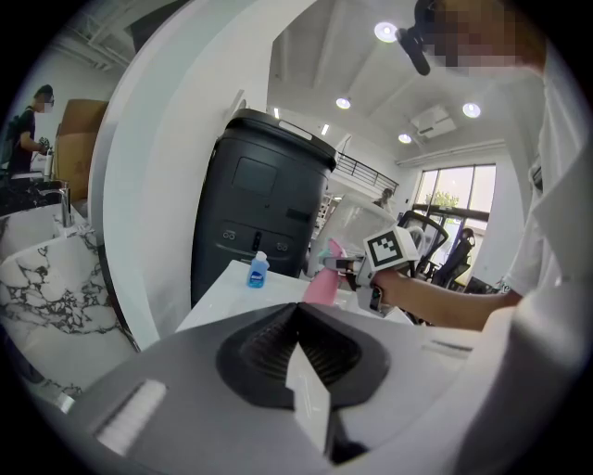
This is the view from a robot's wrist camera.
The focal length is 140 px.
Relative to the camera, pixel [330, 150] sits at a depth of 20.1 in.
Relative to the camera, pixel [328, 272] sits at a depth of 13.5 in.
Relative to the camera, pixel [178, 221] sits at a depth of 13.7 in.
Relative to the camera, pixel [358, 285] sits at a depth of 10.3 in.
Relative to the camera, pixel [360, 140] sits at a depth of 197.0 in.
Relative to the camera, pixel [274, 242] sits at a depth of 23.7 in.
